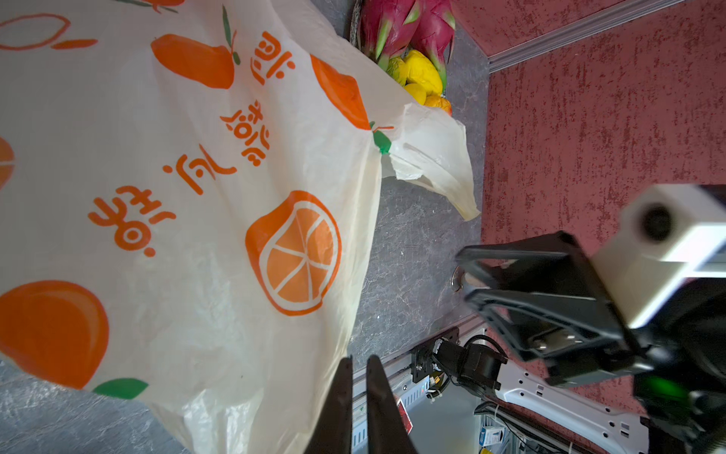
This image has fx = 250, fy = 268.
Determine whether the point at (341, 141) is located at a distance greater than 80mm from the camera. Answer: Yes
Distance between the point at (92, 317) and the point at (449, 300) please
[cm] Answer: It comes to 66.8cm.
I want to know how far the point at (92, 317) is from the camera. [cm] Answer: Roughly 10.5cm from the viewpoint.
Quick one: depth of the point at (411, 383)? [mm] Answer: The point at (411, 383) sits about 548mm away.
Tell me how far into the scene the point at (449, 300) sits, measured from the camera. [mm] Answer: 659mm.
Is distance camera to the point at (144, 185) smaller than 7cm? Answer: No
